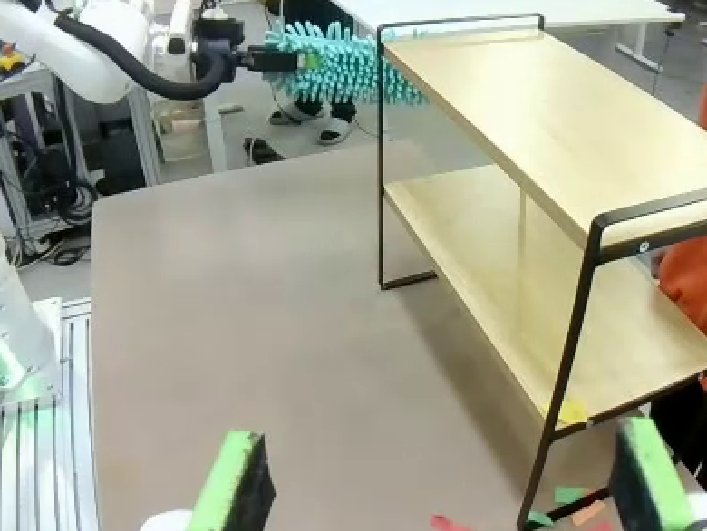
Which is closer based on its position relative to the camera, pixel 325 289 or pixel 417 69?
pixel 417 69

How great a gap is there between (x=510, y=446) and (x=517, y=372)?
0.164 meters

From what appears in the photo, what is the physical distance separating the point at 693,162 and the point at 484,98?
0.622 ft

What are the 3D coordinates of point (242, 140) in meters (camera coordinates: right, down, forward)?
(-0.517, -0.573, 2.981)

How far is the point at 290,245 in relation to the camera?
98.3cm

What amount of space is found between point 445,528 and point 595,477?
16.0cm

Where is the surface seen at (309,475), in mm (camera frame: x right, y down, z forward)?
(-47, 218, 662)

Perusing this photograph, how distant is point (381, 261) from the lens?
34.49 inches

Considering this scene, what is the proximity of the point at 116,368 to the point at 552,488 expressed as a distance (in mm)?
549

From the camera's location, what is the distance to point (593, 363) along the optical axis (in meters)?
0.520

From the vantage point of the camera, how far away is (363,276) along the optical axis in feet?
2.971

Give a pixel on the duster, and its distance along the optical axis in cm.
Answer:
[338,66], 83.2 cm

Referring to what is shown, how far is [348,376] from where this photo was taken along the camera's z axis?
0.765 metres

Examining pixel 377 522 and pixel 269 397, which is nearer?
pixel 377 522

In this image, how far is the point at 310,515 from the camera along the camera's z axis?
622 mm

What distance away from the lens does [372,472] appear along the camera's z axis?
0.657 m

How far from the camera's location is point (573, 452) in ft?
2.088

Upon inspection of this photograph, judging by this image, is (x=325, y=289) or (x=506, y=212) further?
(x=325, y=289)
